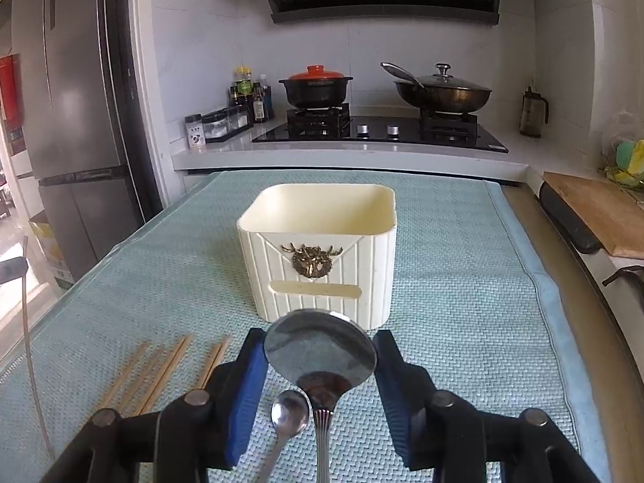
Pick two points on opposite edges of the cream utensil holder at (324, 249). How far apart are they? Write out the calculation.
True size ≈ 15.1 cm
Edges: (242, 251), (394, 258)
Apparent size = √((394 − 242)² + (258 − 251)²) = 152 px
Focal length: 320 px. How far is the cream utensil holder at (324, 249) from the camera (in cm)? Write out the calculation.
Depth = focal length × true size / apparent size = 320 × 15.1 / 152 = 31.8 cm
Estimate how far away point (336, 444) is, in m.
0.241
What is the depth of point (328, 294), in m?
0.331
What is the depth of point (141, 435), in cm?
6.3
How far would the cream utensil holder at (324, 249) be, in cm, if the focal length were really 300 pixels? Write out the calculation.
Depth = focal length × true size / apparent size = 300 × 15.1 / 152 = 29.8 cm
